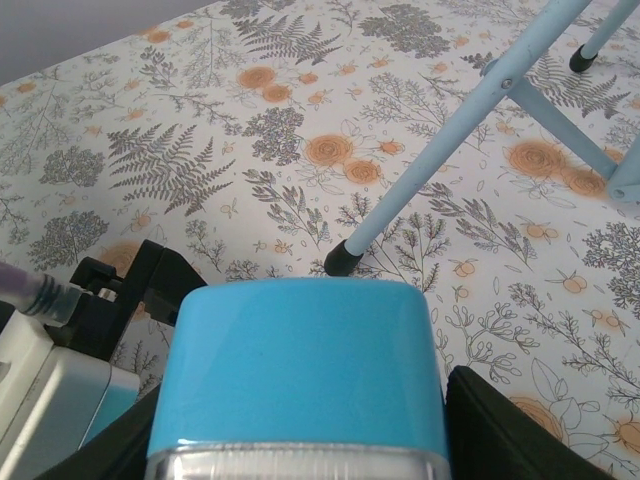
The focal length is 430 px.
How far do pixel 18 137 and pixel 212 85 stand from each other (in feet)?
0.671

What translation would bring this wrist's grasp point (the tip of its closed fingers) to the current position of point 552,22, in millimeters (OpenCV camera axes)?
(95, -125, 82)

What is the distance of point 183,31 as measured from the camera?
54.2 cm

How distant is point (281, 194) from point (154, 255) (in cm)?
17.8

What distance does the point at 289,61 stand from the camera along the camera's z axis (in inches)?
18.72

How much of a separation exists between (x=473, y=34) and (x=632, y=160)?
0.283 meters

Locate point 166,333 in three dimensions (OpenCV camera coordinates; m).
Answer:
(-0.102, 0.062, 0.283)

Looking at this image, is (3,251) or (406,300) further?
(3,251)

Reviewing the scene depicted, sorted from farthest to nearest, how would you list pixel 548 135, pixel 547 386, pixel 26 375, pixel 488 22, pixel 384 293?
pixel 488 22, pixel 548 135, pixel 547 386, pixel 26 375, pixel 384 293

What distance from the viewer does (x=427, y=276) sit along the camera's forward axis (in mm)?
292

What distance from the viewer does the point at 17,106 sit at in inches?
18.50

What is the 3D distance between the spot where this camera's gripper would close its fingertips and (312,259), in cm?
21.5

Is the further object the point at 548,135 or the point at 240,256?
the point at 548,135

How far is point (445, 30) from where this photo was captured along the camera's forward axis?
1.601 feet

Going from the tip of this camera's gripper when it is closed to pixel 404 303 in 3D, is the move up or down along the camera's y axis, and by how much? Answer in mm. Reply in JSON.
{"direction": "up", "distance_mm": 25}

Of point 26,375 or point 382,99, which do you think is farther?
point 382,99

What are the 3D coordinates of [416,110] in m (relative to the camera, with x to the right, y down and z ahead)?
(0.090, -0.121, 0.403)

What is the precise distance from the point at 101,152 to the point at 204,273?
19.0 centimetres

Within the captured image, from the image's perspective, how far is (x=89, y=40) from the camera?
57.4cm

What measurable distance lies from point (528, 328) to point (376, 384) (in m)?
0.241

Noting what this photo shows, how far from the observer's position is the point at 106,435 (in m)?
0.065

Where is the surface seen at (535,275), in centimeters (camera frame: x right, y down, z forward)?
(14.3, 2.4, 28.5)

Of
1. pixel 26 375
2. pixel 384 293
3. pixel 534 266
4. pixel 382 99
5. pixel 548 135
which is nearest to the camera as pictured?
pixel 384 293

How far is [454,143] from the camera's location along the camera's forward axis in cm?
21.8

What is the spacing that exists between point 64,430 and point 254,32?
1.675 ft

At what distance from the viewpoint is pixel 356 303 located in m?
0.062

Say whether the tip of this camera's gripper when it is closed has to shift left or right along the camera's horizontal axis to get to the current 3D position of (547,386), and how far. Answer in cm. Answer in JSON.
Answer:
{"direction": "right", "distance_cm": 12.7}
